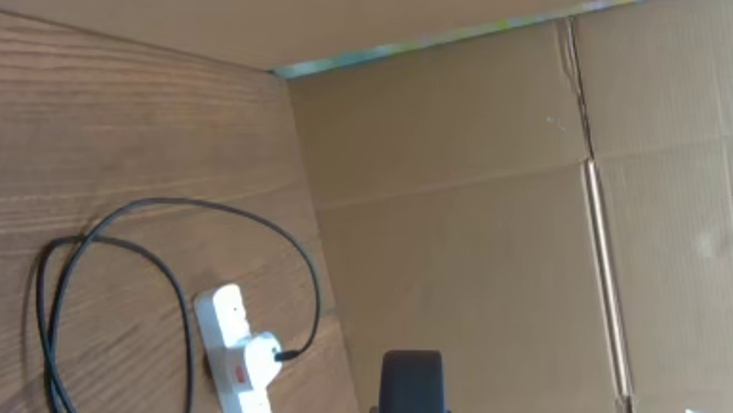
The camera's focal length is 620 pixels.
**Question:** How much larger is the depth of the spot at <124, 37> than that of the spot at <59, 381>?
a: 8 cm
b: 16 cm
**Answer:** b: 16 cm

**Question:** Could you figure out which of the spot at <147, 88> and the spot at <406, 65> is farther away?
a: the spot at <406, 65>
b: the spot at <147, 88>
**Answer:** a: the spot at <406, 65>

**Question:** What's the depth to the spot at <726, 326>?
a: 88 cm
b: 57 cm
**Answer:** a: 88 cm

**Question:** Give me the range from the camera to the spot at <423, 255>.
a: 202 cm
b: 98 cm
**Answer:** b: 98 cm

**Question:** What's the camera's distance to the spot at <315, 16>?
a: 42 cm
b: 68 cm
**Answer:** b: 68 cm

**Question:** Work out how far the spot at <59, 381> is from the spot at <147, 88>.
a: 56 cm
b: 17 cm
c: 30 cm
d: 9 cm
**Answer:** c: 30 cm

